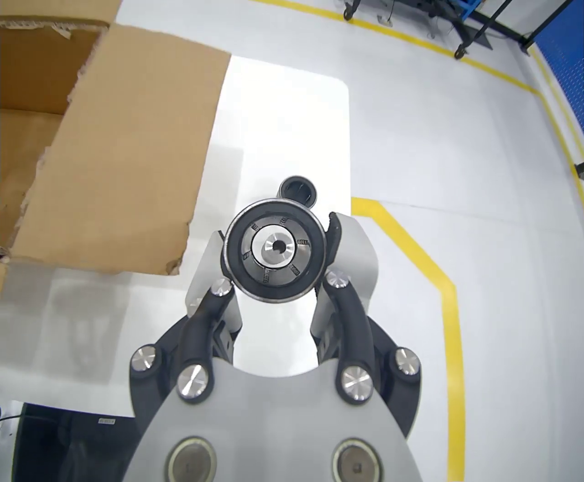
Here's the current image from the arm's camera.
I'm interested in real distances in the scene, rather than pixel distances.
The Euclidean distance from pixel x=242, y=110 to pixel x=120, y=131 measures 26 centimeters.
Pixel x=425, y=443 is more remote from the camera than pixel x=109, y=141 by 62 centimeters.
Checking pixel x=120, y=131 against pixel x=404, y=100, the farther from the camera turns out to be pixel x=404, y=100.
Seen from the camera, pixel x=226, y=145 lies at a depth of 36 centimeters.
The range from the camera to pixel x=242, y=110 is 38 centimeters.
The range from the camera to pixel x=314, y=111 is 41 centimeters.
